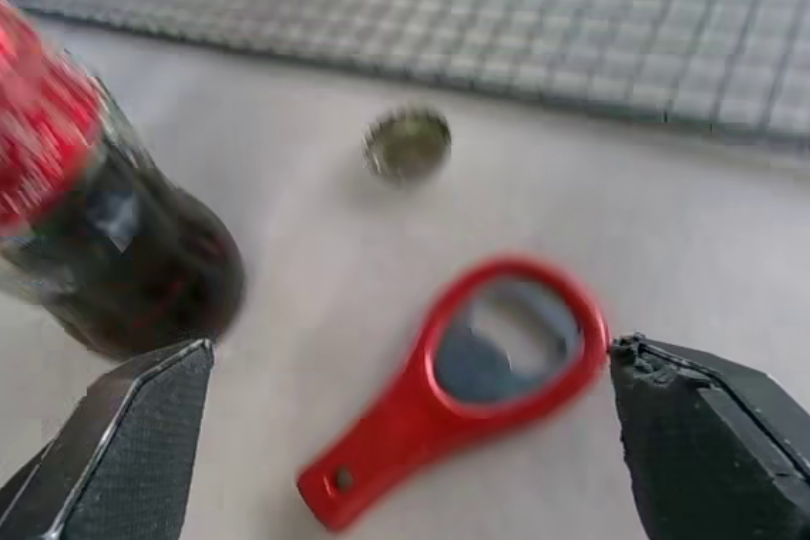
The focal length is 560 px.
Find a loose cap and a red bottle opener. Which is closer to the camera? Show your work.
Loose cap: at (406, 141), depth ≈ 18.9 cm
Red bottle opener: at (459, 383), depth ≈ 15.0 cm
Comparison: 15.0 < 18.9
Answer: red bottle opener
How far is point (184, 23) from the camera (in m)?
0.250
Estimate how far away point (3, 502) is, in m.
0.061
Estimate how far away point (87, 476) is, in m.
0.061
